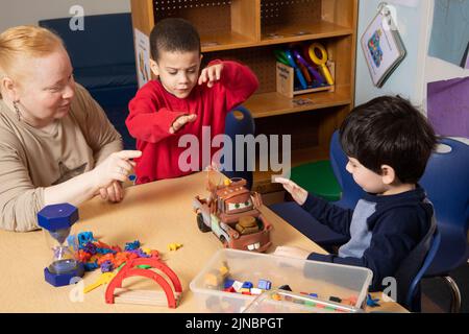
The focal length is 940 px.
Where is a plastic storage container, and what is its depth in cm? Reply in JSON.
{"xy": [277, 277], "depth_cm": 189.3}
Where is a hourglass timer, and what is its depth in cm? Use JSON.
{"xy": [55, 242], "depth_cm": 202.7}
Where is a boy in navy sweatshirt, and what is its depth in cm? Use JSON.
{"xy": [386, 184], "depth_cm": 201.7}
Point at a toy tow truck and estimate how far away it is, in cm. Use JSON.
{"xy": [233, 216], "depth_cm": 202.1}
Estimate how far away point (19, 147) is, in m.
2.228
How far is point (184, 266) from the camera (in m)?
1.994
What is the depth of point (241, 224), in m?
1.990
